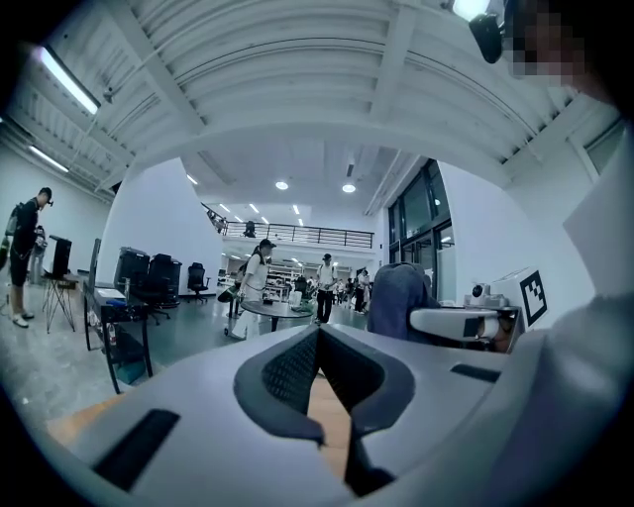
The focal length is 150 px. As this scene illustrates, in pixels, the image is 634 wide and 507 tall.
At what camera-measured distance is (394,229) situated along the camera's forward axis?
558.1 centimetres

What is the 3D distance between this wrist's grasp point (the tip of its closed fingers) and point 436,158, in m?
1.92

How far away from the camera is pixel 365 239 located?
21.870 ft

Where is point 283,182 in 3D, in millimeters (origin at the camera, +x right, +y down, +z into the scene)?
(-1420, -2974, 5945)

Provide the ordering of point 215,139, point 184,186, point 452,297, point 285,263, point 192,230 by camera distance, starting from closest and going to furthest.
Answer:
1. point 215,139
2. point 452,297
3. point 184,186
4. point 192,230
5. point 285,263

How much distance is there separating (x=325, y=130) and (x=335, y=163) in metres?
4.38

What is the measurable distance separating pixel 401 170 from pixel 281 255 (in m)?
5.80

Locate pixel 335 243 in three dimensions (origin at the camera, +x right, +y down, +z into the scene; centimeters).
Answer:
(80.8, -42.6, 666.9)

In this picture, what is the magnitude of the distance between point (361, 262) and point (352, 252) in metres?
0.72

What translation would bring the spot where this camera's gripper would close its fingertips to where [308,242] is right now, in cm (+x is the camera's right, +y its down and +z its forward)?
(-39.9, -52.4, 656.5)

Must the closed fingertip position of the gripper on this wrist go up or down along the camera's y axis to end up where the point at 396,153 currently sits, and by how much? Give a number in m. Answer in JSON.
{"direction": "up", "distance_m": 3.190}

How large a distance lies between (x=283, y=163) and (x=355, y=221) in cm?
397.4

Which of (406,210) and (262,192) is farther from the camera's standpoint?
(262,192)

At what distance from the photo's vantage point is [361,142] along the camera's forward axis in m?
1.22

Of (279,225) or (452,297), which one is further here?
(279,225)

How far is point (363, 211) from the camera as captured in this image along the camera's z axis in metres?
6.87

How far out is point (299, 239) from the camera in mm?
6752

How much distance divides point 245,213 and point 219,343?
673.0cm

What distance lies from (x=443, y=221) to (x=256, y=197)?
7.54 m

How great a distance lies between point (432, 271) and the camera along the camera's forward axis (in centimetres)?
310.6

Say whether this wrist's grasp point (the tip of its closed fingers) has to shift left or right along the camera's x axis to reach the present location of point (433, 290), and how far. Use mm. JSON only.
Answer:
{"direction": "right", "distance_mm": 2780}

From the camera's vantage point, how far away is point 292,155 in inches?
187.69

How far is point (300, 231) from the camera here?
266.36 inches

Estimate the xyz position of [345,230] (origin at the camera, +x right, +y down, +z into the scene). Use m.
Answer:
(1.269, -1.019, 6.700)

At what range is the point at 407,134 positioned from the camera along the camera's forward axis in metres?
1.01

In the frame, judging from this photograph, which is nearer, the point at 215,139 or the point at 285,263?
the point at 215,139

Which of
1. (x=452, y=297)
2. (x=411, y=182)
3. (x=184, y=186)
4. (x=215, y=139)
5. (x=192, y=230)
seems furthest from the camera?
(x=411, y=182)
